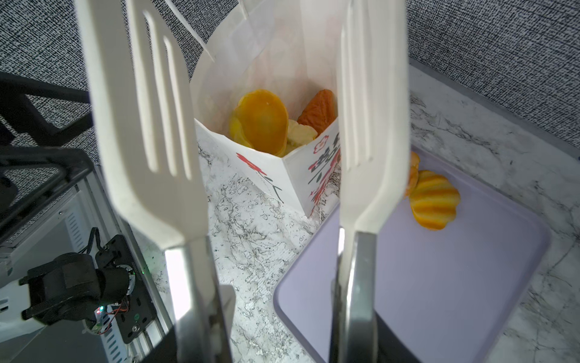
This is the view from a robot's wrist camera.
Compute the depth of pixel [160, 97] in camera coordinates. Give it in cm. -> 7.0 cm
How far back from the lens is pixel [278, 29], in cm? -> 23.2 cm
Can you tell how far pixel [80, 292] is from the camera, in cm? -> 32.2 cm
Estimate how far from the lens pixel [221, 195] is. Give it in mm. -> 454 mm
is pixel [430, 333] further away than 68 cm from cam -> nope
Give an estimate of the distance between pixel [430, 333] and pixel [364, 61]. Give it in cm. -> 39.6 cm
